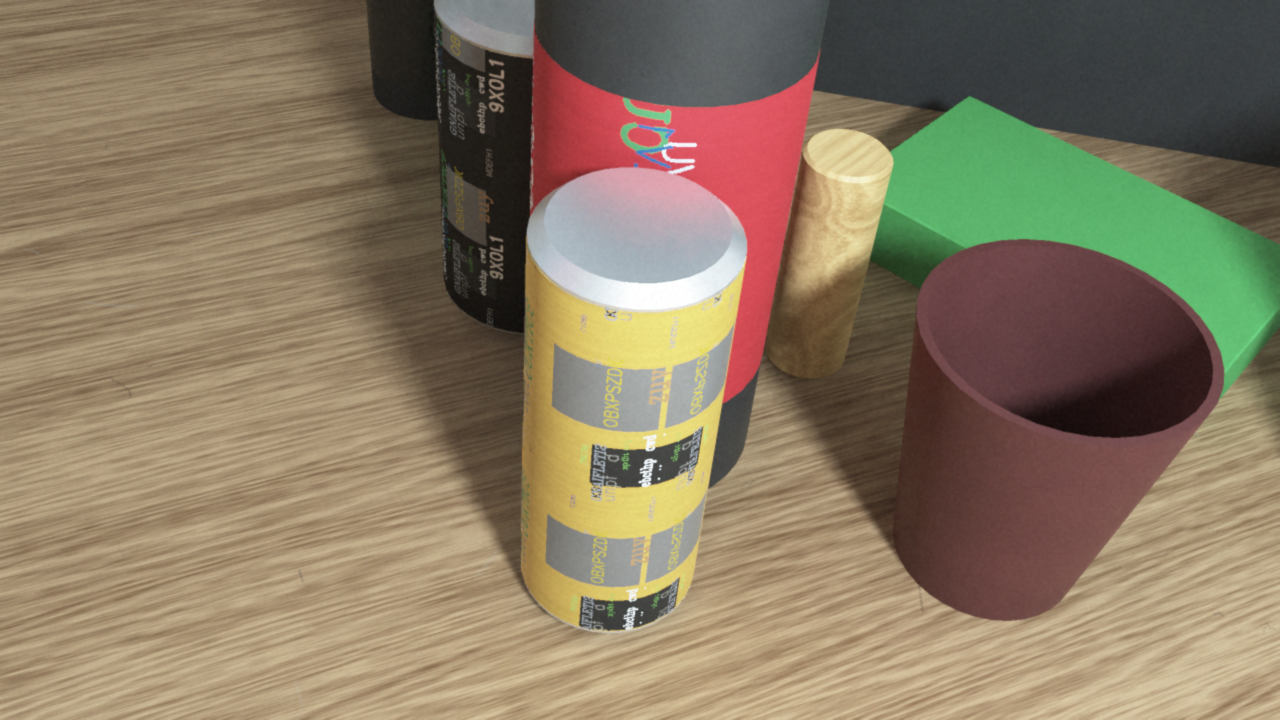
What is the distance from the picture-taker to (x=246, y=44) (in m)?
0.609

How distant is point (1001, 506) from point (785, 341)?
4.93 inches

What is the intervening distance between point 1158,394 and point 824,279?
0.369ft

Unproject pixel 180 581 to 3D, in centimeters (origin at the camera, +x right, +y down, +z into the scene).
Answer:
(-13.6, 6.6, 39.2)

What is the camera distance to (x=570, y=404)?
0.325m

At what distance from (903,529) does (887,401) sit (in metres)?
0.073

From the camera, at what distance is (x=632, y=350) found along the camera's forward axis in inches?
12.08

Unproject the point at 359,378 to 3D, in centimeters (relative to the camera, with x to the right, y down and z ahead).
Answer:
(-9.7, 0.6, 45.8)

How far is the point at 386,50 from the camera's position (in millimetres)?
557

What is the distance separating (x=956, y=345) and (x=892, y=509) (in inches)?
2.46

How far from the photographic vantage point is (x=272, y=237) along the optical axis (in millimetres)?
510

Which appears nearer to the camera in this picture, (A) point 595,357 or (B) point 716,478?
(A) point 595,357

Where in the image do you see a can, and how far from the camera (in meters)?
(623,390), 0.316 meters

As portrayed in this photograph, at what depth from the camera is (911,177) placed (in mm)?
520

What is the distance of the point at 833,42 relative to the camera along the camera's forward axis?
1.961ft

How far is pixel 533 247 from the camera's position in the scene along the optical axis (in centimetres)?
31.0

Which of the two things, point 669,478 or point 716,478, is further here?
point 716,478

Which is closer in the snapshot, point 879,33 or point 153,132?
point 153,132
